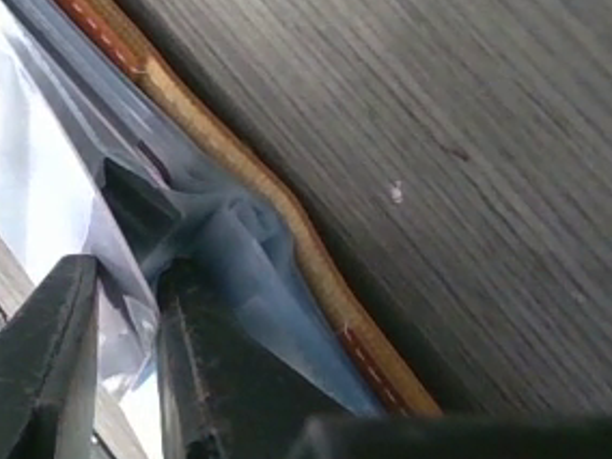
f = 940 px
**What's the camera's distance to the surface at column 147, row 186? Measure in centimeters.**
The camera is 12.2 centimeters from the surface at column 147, row 186.

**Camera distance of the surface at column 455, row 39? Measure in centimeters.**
8.9 centimeters or so.

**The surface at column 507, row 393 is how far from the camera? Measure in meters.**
Depth: 0.118 meters.

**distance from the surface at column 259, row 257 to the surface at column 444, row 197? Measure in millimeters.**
Looks like 28 millimeters.

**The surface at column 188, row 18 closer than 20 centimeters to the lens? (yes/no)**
yes

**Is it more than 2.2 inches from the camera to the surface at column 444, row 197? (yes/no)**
yes

